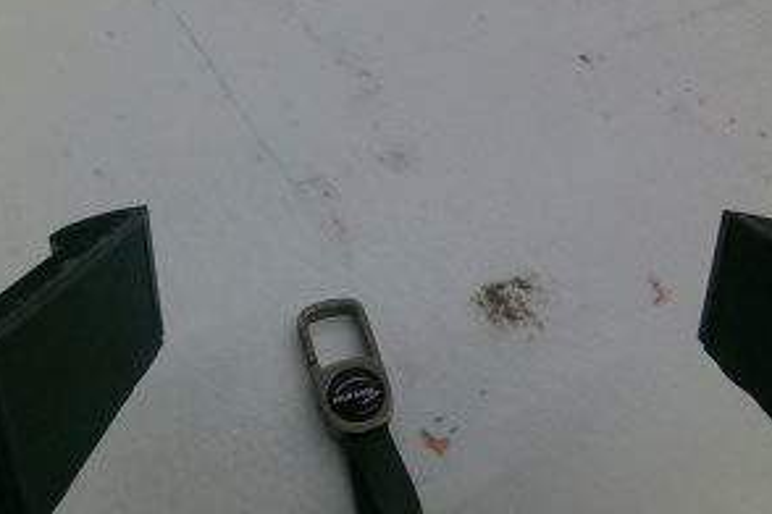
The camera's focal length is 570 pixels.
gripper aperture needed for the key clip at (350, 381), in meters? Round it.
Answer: Approx. 0.02 meters
